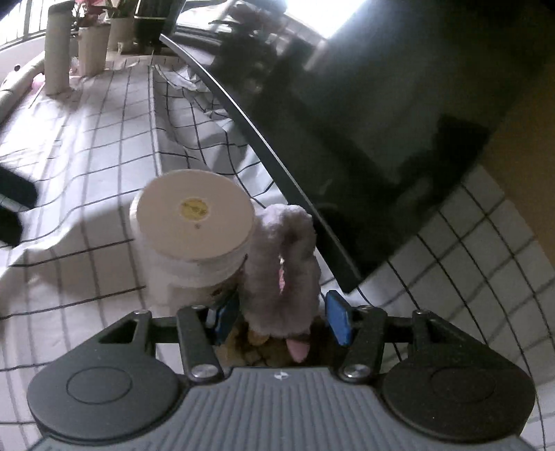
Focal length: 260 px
| pixel (x=213, y=236) distance from lens | 0.130 meters |
| pixel (x=142, y=235) depth (from camera) | 0.117 meters |
| estimated depth of pixel (x=285, y=152) | 0.186 meters |
| camera-to-pixel (x=372, y=332) distance | 0.075 meters |
| distance camera to pixel (x=313, y=195) | 0.168 meters |
| distance between pixel (x=206, y=116) and pixel (x=313, y=195) | 0.245 meters |
| distance pixel (x=213, y=236) to pixel (x=142, y=235) | 0.037 meters |
